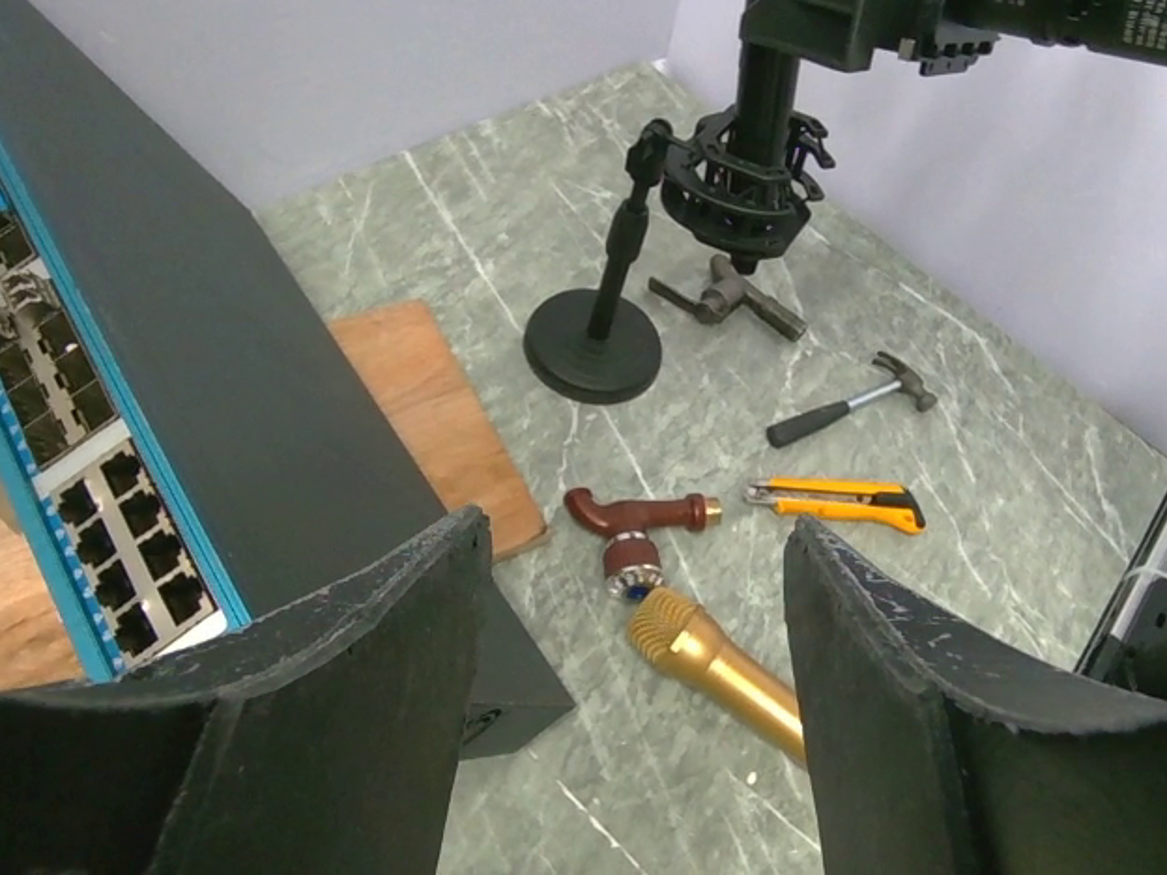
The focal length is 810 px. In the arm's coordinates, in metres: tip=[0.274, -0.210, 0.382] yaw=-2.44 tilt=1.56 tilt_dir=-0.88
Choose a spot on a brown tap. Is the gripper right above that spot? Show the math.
Brown tap: pixel (621, 520)
Spot straight below the gripper: (499, 874)
Offset right in the picture ≈ 0.051 m
Offset up in the picture ≈ 0.212 m
Picture right, in the arm's axes = (cos(yaw), sin(yaw)) = (cos(-2.44), sin(-2.44)) = (-0.764, -0.645)
Picture up, in the arm's axes = (-sin(yaw), cos(yaw)) = (0.645, -0.764)
Move = offset right × picture right + offset up × picture up = 0.051 × (-0.764, -0.645) + 0.212 × (0.645, -0.764) = (0.098, -0.195) m
Goal = tip + move = (0.274, -0.210) + (0.098, -0.195) = (0.372, -0.405) m
Length of the move = √(0.098² + (-0.195)²) = 0.218 m
Lined up (within 0.02 m)? 0.218 ≥ 0.02, so no
